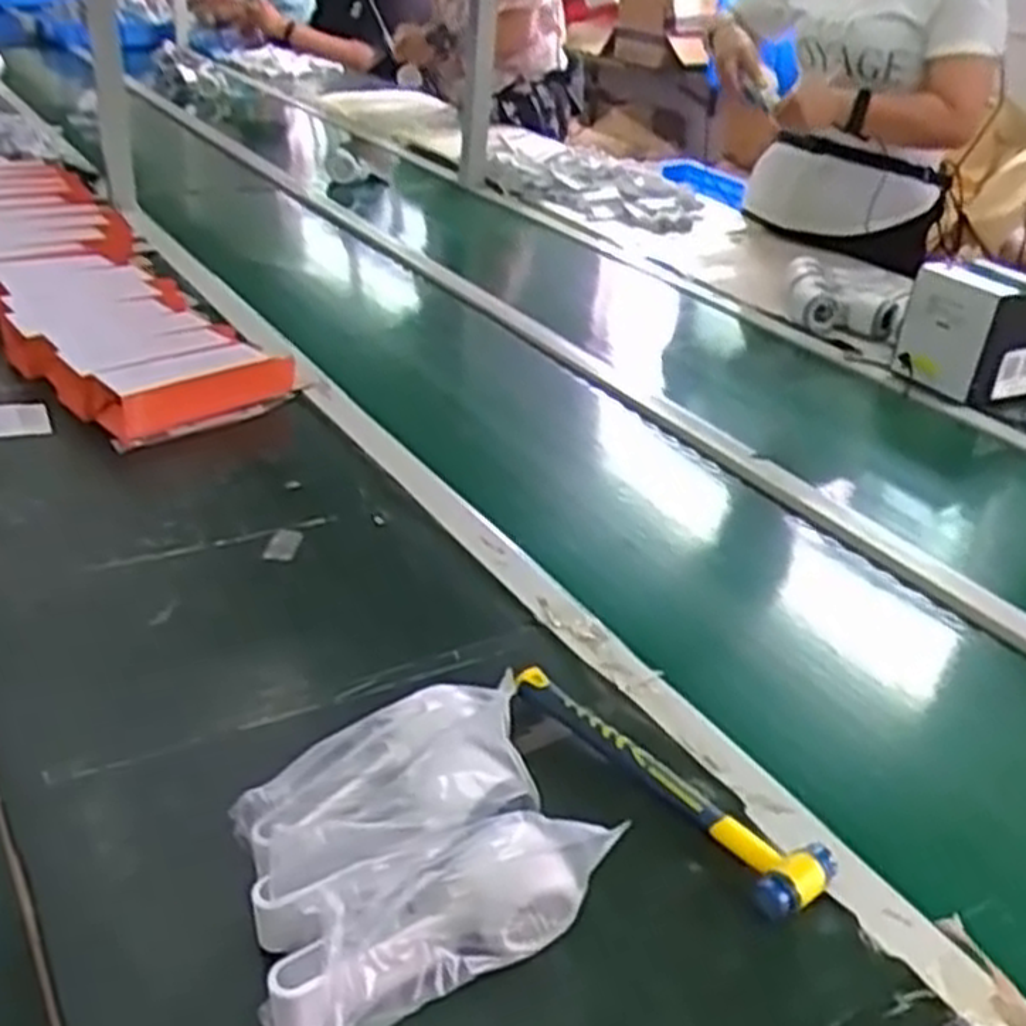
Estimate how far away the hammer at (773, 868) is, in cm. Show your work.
Opposite edges: (513, 693), (826, 890)
True span across the view ≈ 24.0 cm
Span in pixels = √((826 − 513)² + (890 − 693)²) = 370 px
Focal length ≈ 1050 px
Depth = focal length × true span ÷ span in pixels = 1050 × 24.0 ÷ 370 = 68.1 cm
